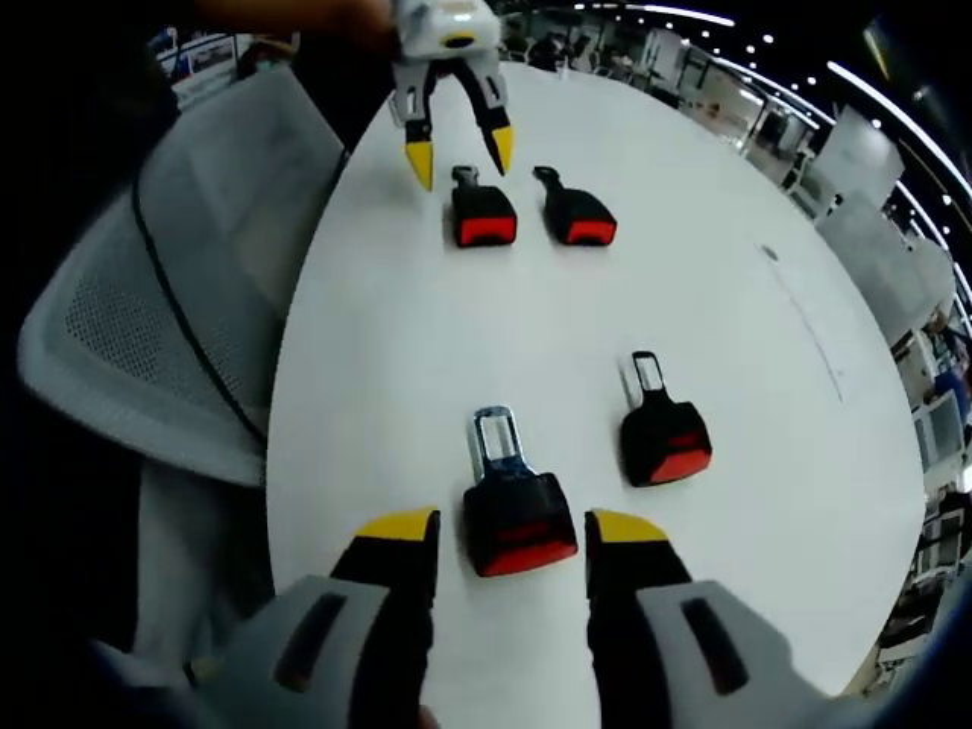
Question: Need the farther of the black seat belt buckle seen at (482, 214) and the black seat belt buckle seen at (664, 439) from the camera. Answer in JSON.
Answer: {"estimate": "black seat belt buckle seen at (482, 214)"}

